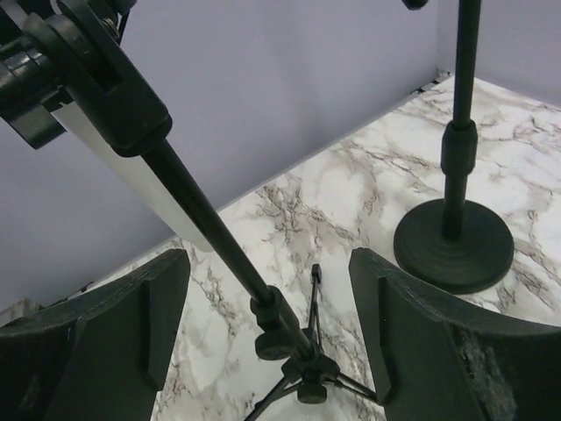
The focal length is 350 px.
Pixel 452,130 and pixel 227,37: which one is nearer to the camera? Pixel 452,130.
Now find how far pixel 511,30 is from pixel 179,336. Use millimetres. 559 millimeters.
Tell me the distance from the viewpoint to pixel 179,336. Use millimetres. 378 millimeters.
